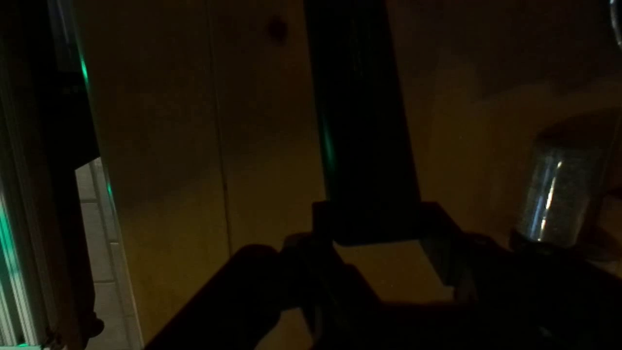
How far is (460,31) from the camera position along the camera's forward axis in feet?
0.779

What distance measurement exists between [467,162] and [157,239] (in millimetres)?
242

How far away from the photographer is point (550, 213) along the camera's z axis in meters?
0.263

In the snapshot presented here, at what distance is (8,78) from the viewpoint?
0.332 metres

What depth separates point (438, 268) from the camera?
0.145 metres

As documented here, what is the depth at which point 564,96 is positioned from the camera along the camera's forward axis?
25.9cm

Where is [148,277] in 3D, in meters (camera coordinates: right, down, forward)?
(-0.130, 0.078, 0.281)

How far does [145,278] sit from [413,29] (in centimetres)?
27.0

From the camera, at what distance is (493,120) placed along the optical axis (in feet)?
0.858

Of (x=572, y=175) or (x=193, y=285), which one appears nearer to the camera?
(x=572, y=175)

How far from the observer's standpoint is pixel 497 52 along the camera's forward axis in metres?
0.245

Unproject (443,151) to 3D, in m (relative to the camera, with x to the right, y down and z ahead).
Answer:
(0.097, -0.020, 0.267)

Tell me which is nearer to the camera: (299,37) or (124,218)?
(299,37)

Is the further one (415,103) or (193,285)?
(193,285)

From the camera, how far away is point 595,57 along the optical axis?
250mm

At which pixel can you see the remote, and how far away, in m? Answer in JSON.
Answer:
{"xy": [361, 111], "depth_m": 0.159}

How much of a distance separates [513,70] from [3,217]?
18.62 inches
